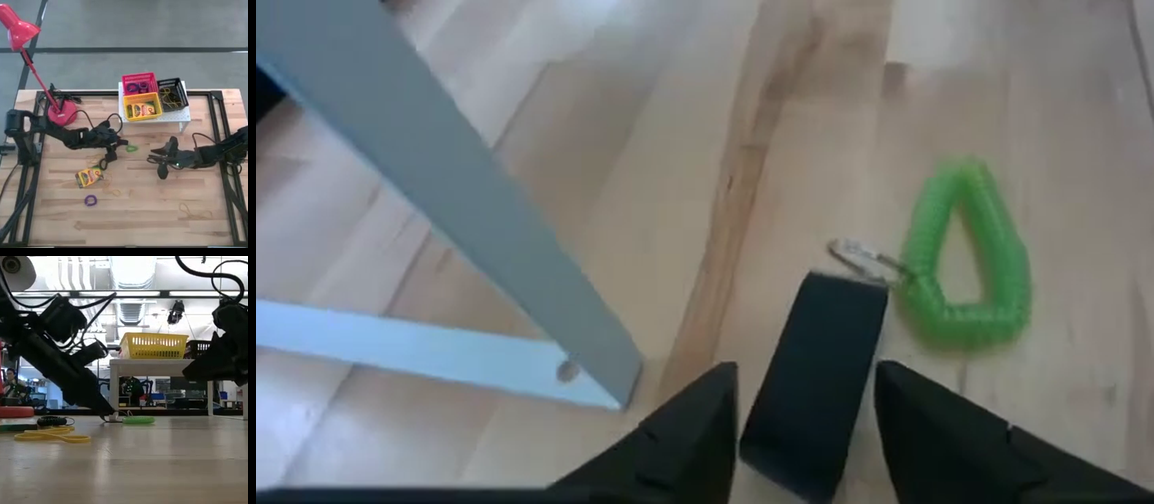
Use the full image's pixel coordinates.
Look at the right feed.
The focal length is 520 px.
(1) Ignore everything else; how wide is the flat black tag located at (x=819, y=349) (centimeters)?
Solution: about 2.1 cm
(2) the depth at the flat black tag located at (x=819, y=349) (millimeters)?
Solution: about 113 mm
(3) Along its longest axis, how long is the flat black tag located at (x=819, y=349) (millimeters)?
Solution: about 49 mm
